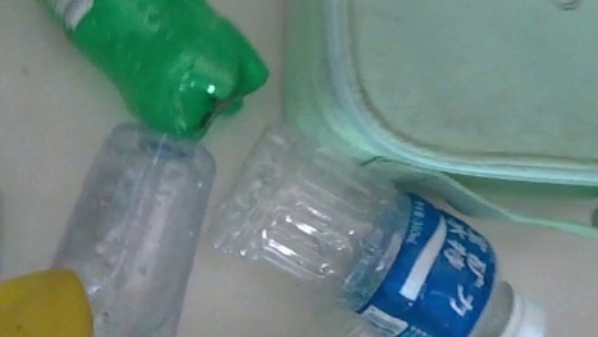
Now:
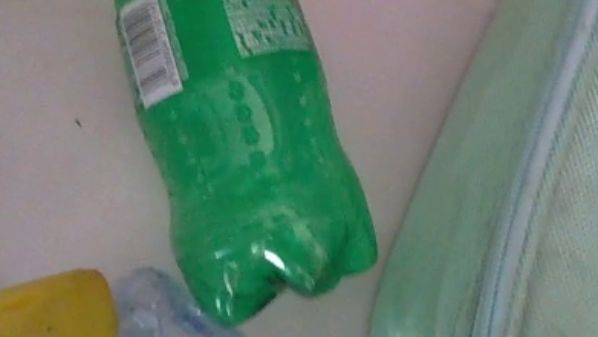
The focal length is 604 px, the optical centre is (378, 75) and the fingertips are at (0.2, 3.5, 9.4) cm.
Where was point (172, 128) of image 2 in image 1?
[98, 32]
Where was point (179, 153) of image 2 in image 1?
[109, 46]
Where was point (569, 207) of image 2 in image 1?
out of view
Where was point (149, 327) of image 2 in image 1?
[137, 159]
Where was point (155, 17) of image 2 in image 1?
out of view
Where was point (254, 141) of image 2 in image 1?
[156, 20]
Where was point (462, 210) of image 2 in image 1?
[309, 18]
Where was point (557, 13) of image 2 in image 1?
out of view
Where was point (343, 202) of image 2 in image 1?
[230, 41]
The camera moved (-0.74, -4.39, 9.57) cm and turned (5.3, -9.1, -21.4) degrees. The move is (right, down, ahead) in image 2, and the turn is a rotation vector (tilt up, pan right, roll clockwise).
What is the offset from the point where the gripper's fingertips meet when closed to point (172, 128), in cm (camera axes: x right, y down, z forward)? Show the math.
Same point in image 1: (98, 32)
Lens distortion: small
With the camera's turn undone = (98, 32) rotated by (-5.3, 9.1, 21.4) degrees = (230, 12)
Disparity in y = 12 − 128 = -116 px
Pixels from centre = 12 − 75 = -63 px
Depth = (focal length × move down − pixels from centre × move ahead) ÷ disparity = (604 × (-4.39) − (-63) × 9.57) ÷ (-116) = (-2651.56 − (-602.91)) ÷ (-116) = -2048.65 ÷ (-116) = 17.7 cm
Right of the camera = (x − centre x) × depth ÷ focal length = (172 − 378) × 17.7 ÷ 604 = -6.0 cm
Down from the camera = (y − centre y) × depth ÷ focal length = (128 − 75) × 17.7 ÷ 604 = 1.6 cm
From the fingertips = (right, down, depth) − fingertips = (-6.0, 1.6, 17.7) − (0.2, 3.5, 9.4) = (-6.2, -1.9, 8.3) cm
Between the fingers? no
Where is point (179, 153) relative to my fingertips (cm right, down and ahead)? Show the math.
Same point in image 1: (109, 46)
Lens distortion: small
With the camera's turn undone = (109, 46) rotated by (-5.3, 9.1, 21.4) degrees = (234, 27)
Disparity in y = 27 − 153 = -126 px
Pixels from centre = 27 − 75 = -48 px
Depth = (focal length × move down − pixels from centre × move ahead) ÷ disparity = (604 × (-4.39) − (-48) × 9.57) ÷ (-126) = (-2651.56 − (-459.36)) ÷ (-126) = -2192.2 ÷ (-126) = 17.4 cm
Right of the camera = (x − centre x) × depth ÷ focal length = (179 − 378) × 17.4 ÷ 604 = -5.7 cm
Down from the camera = (y − centre y) × depth ÷ focal length = (153 − 75) × 17.4 ÷ 604 = 2.2 cm
From the fingertips = (right, down, depth) − fingertips = (-5.7, 2.2, 17.4) − (0.2, 3.5, 9.4) = (-5.9, -1.3, 8.0) cm
Between the fingers? no
